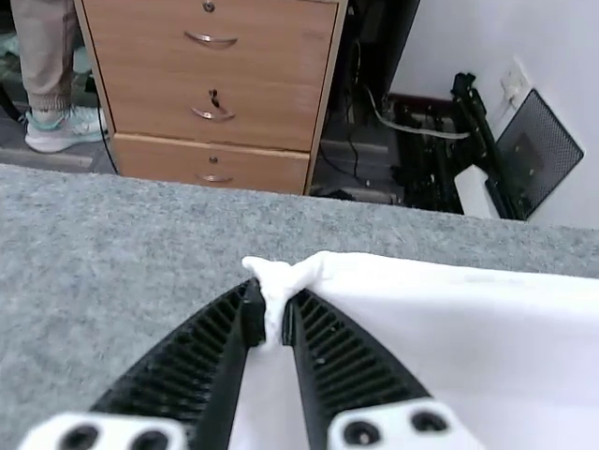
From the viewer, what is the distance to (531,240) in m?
0.253

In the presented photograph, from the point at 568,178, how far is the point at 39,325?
0.926 m

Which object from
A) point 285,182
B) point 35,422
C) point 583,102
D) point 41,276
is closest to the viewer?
point 35,422

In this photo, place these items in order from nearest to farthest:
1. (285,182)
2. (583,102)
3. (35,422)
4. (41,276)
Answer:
(35,422), (41,276), (583,102), (285,182)

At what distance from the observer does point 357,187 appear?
46.37 inches

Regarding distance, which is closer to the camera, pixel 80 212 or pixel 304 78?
pixel 80 212

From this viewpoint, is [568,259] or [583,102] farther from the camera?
[583,102]

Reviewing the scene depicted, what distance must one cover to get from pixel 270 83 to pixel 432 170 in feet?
1.733

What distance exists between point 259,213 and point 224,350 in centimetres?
16.8

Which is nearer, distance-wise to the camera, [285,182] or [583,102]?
[583,102]

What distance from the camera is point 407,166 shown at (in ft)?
3.844

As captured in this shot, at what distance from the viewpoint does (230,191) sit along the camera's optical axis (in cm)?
27.0

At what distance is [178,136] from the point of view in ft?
3.255

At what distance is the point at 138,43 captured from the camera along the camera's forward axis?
83.2cm

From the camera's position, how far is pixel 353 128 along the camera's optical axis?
4.381ft

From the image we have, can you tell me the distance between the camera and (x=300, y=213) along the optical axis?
0.260 m

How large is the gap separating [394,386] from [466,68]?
137.2cm

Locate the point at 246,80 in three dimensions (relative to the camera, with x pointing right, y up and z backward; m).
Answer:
(-0.086, 0.284, -0.870)

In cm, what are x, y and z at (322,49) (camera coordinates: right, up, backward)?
(6.3, 31.8, -79.9)

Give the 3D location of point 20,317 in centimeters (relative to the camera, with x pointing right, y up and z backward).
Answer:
(-13.3, -4.8, -21.2)

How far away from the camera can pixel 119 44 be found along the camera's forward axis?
2.747 ft

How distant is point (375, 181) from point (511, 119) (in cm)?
36.1

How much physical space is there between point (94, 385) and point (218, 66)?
2.501 feet
